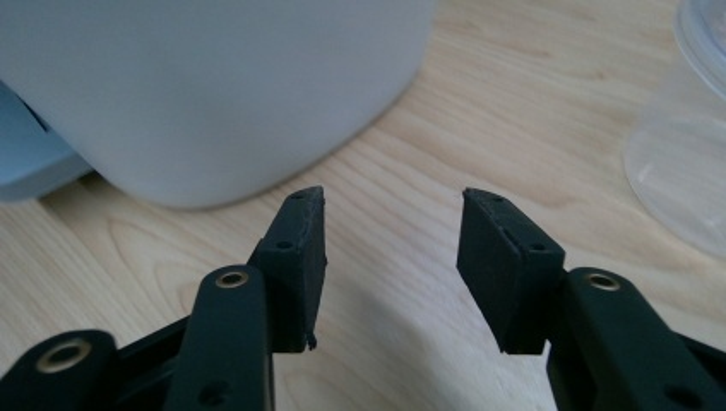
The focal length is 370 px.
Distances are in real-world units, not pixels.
I'm wondering how far point (334, 312) is from point (538, 293).

The real-world distance between point (538, 293) and point (334, 312) is approximately 8 cm.

I'm wondering how far point (709, 125) is from point (509, 336).

The real-world distance between point (509, 336) and point (709, 125) is approximately 20 cm.

I'm wondering how far point (583, 223) is from point (363, 190).

The real-world distance between point (363, 190) and point (583, 223) is approximately 9 cm.

Give me the range from the camera to point (709, 125).

The camera depth at point (709, 125) is 19 cm.

Estimate how far from the lens point (334, 312) is.

The distance between the lens and point (334, 312) is 13 cm.

Where along the depth axis is point (509, 336), counting from the camera?

The range from the camera to point (509, 336) is 8 cm.

depth of point (363, 190)

Relative to the camera, point (363, 190) sits at a depth of 16 cm.

Please tell me the depth of point (187, 166) as seen from the camera.

Point (187, 166) sits 13 cm from the camera.

